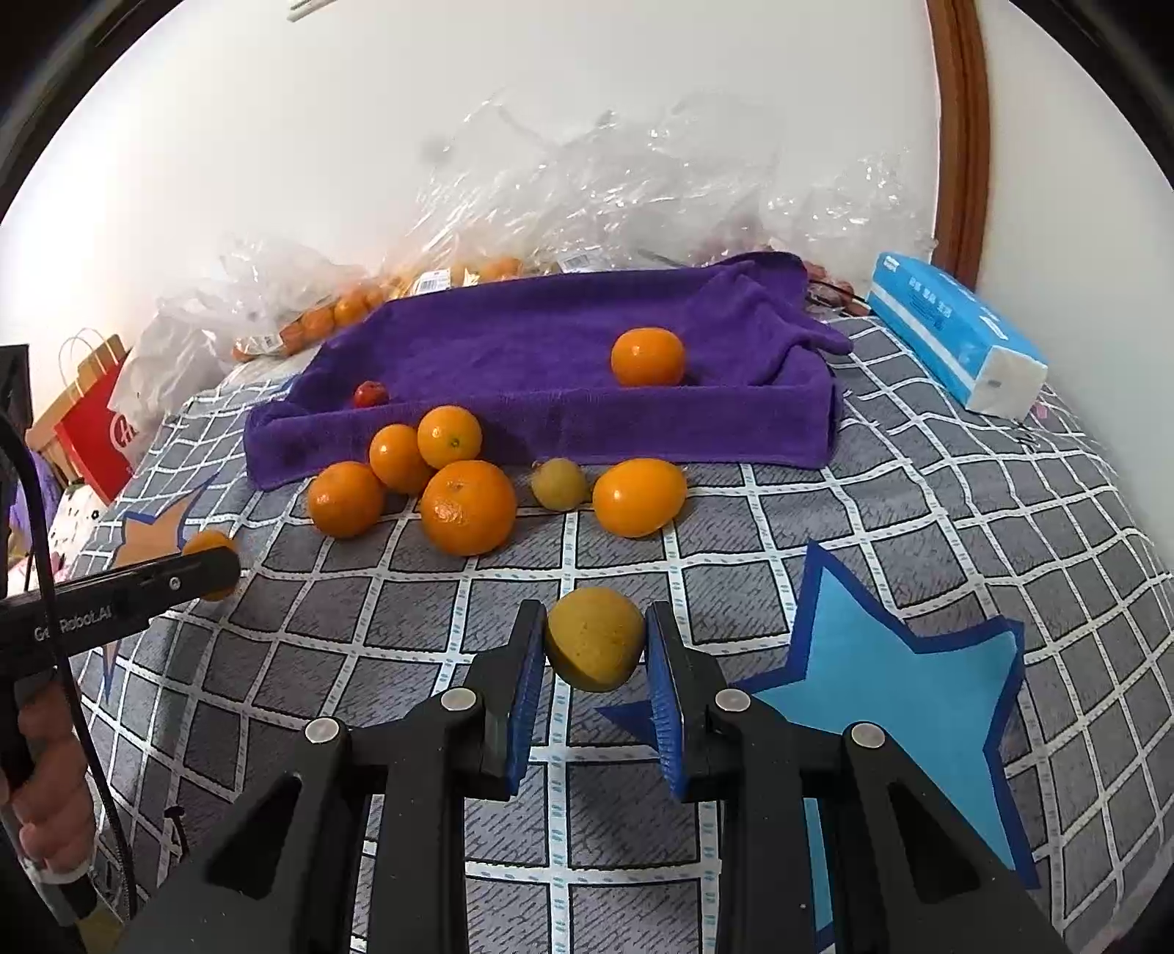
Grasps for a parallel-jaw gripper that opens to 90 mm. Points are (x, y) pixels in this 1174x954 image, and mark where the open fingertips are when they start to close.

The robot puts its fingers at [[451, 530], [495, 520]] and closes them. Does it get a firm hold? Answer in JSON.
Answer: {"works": false, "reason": "too_narrow"}

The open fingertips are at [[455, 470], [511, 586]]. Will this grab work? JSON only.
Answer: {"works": false, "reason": "blocked"}

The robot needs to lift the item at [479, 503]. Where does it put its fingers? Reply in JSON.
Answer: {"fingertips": [[418, 517], [539, 512]]}

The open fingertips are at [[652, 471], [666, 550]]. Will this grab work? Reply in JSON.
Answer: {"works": true}

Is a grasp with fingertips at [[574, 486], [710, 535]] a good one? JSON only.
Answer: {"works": false, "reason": "blocked"}

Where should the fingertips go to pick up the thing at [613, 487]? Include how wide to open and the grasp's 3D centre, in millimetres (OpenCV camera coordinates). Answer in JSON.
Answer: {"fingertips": [[554, 532], [724, 493]], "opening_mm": 76, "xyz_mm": [20, 5, 189]}

